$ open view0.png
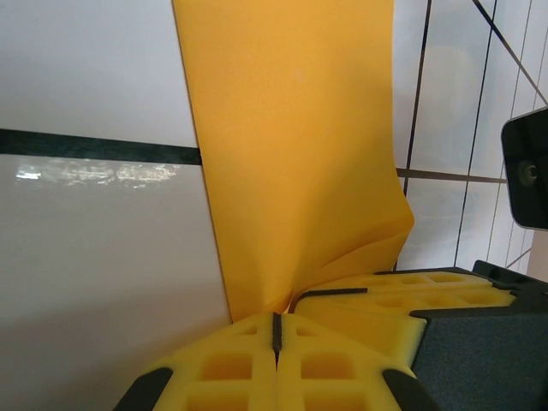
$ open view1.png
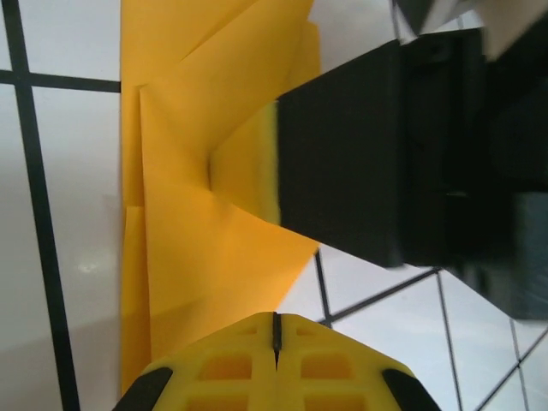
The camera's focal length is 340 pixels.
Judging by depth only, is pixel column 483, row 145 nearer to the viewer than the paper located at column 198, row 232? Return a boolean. True
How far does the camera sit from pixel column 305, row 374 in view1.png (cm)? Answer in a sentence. Pixel column 305, row 374 in view1.png lies at roughly 7.1cm from the camera.
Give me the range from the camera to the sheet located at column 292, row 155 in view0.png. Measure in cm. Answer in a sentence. The camera is separated from the sheet located at column 292, row 155 in view0.png by 10.1cm.
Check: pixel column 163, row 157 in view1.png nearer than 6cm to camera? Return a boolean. False
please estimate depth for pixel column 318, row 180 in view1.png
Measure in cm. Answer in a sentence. Seen from the camera, pixel column 318, row 180 in view1.png lies at a depth of 9.0cm.
